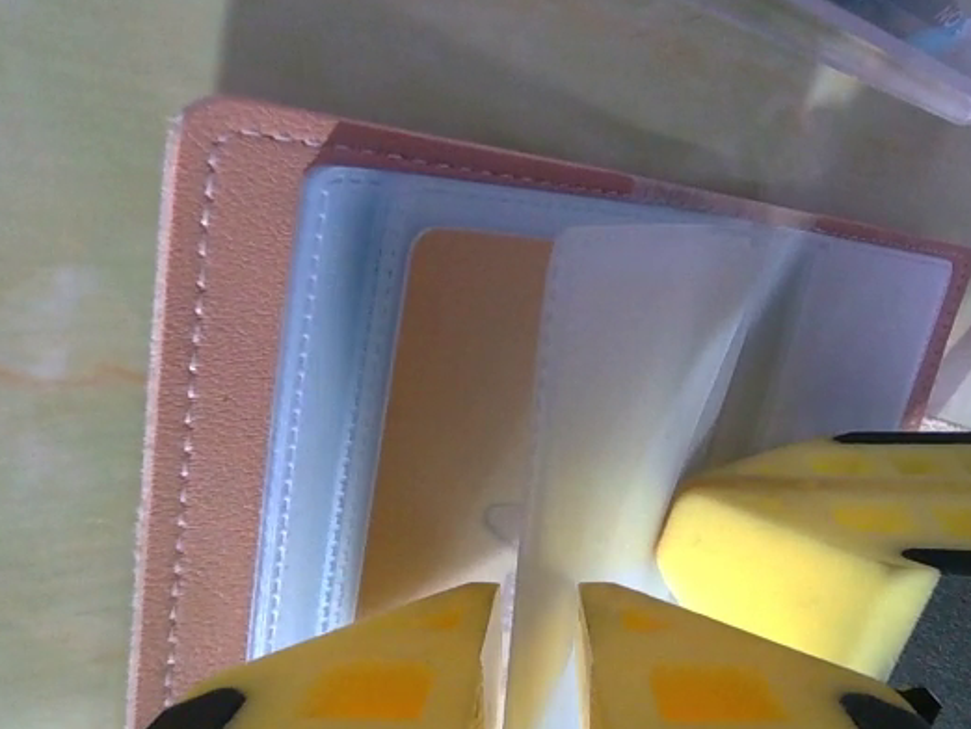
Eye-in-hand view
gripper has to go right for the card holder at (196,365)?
No
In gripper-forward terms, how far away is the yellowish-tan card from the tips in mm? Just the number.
10
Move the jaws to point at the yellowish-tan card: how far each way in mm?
left: 10, up: 17
